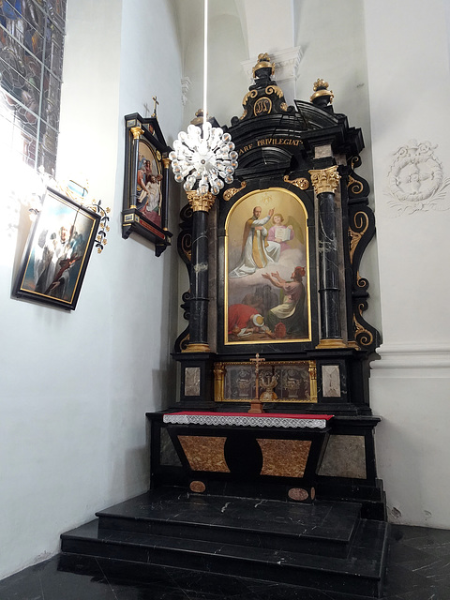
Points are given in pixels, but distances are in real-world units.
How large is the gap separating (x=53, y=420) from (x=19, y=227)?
61.0 inches

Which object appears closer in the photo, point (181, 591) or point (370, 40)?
point (181, 591)

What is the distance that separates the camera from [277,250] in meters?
6.02

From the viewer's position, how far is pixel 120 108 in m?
5.34

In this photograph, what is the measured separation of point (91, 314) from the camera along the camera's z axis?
472 cm

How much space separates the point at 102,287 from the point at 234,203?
7.19ft

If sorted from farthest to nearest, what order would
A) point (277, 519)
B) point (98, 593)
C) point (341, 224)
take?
point (341, 224) → point (277, 519) → point (98, 593)

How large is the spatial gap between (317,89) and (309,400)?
356cm

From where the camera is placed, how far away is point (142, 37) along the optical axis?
19.6ft

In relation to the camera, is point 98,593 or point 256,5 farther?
point 256,5

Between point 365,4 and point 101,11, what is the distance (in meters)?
2.99

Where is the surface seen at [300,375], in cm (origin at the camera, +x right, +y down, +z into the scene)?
(84, 84, 570)

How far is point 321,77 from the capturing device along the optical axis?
652 centimetres

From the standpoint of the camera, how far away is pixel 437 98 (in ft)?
17.9

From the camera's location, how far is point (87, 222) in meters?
4.51

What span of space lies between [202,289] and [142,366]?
1.16 metres

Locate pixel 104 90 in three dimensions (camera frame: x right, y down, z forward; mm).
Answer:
(-1258, -2189, 5375)

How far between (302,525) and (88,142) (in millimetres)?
4138

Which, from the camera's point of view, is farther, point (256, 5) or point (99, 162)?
point (256, 5)

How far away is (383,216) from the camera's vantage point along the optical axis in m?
5.47

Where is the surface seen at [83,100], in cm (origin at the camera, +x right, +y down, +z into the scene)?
(-147, -208, 536)

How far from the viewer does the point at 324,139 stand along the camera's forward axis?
227 inches

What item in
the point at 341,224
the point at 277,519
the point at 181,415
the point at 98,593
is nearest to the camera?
the point at 98,593
